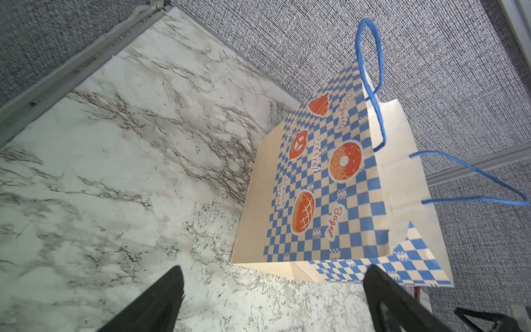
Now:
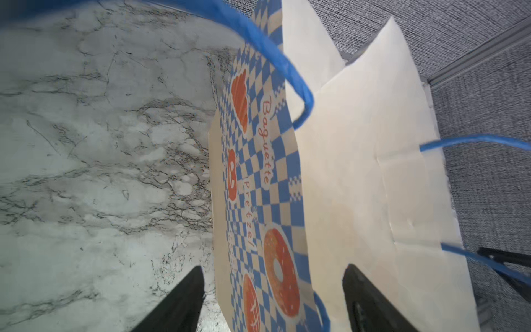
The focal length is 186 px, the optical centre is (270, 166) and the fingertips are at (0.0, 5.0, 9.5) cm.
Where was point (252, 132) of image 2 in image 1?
[332, 112]
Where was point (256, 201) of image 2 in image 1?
[327, 142]
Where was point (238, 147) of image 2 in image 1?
[313, 125]
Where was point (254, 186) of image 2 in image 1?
[325, 137]
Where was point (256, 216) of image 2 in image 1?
[325, 150]
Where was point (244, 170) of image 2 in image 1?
[318, 133]
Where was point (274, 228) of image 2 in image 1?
[345, 143]
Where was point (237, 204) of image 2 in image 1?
[303, 155]
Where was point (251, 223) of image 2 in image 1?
[318, 157]
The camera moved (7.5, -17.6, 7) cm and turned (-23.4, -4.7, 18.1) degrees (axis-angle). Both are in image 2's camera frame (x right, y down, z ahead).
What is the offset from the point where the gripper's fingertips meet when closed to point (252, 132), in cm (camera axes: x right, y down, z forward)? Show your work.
Match in image 1: (332, 112)
Lens distortion: small
Corrected for the turn = (332, 112) rotated by (23.4, 4.7, -18.1) degrees = (329, -18)
Parallax in y = -18 - 132 = -150 px
Pixels from centre = -18 - 166 = -184 px
Depth = (focal length * move down - pixels from centre * move ahead) / parallax = (186 * (-17.6) - (-184) * 7) / (-150) = (-3273.6 - (-1288)) / (-150) = -1985.6 / (-150) = 13.2 cm
Right of the camera = (x - centre x) * depth / focal length = (252 - 270) * 13.2 / 186 = -1.3 cm
Down from the camera = (y - centre y) * depth / focal length = (132 - 166) * 13.2 / 186 = -2.4 cm
Offset = (right, down, depth) - fingertips = (-1.3, -2.4, 13.2) - (0.0, 5.0, 9.5) = (-1.3, -7.4, 3.7) cm
Between the fingers? no
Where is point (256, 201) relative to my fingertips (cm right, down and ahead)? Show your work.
Match in image 1: (327, 142)
Lens distortion: small
Corrected for the turn = (327, 142) rotated by (23.4, 4.7, -18.1) degrees = (330, 30)
Parallax in y = 30 - 201 = -171 px
Pixels from centre = 30 - 166 = -136 px
Depth = (focal length * move down - pixels from centre * move ahead) / parallax = (186 * (-17.6) - (-136) * 7) / (-171) = (-3273.6 - (-952)) / (-171) = -2321.6 / (-171) = 13.6 cm
Right of the camera ~ -1.0 cm
Down from the camera ~ 2.4 cm
Offset = (right, down, depth) - fingertips = (-1.0, 2.4, 13.6) - (0.0, 5.0, 9.5) = (-1.0, -2.6, 4.1) cm
Between the fingers? no
